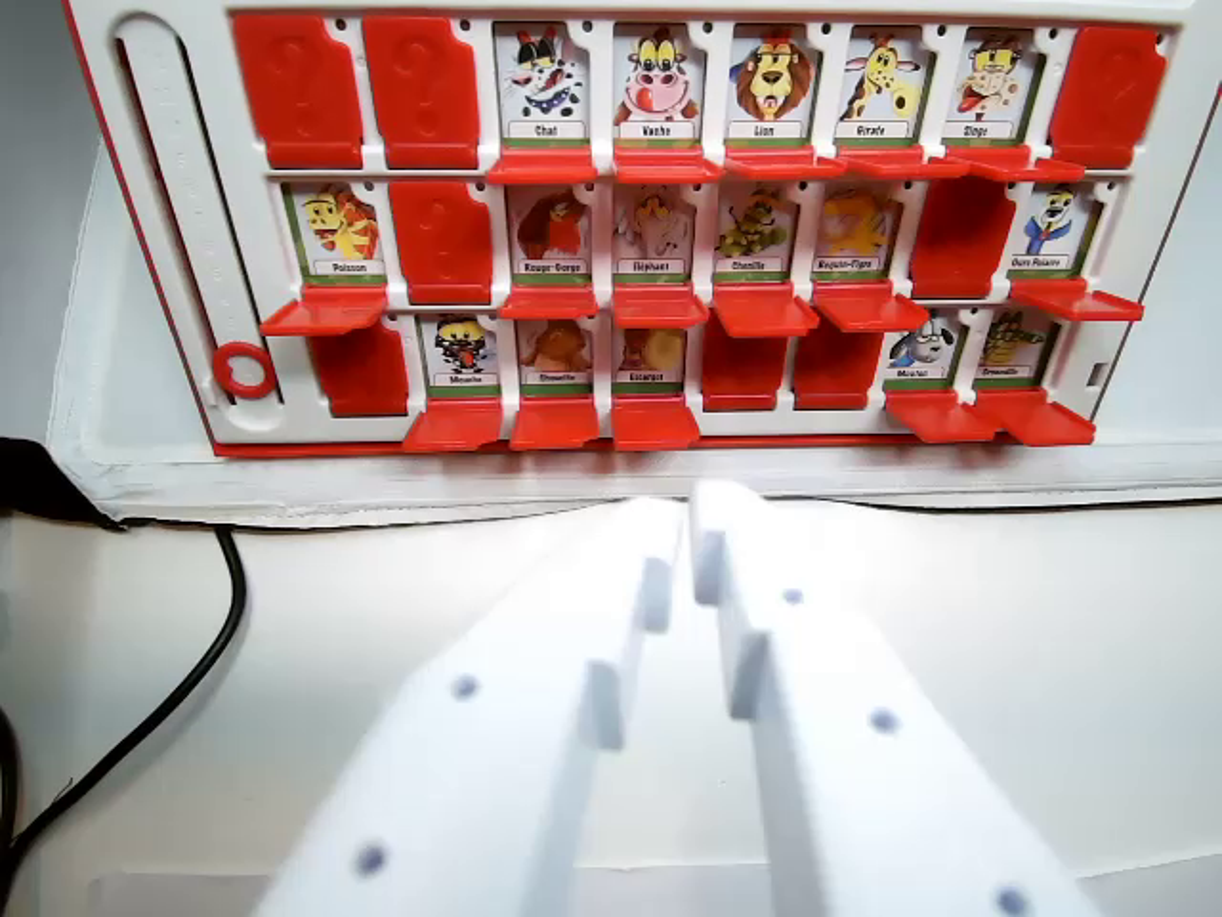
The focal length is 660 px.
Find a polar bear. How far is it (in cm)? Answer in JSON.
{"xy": [1053, 230], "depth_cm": 21.5}
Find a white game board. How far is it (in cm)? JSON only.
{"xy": [172, 230], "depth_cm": 19.6}
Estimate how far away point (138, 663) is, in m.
0.233
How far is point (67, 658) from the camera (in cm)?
23.2
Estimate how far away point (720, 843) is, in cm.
22.9
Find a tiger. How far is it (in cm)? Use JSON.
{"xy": [856, 234], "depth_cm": 21.1}
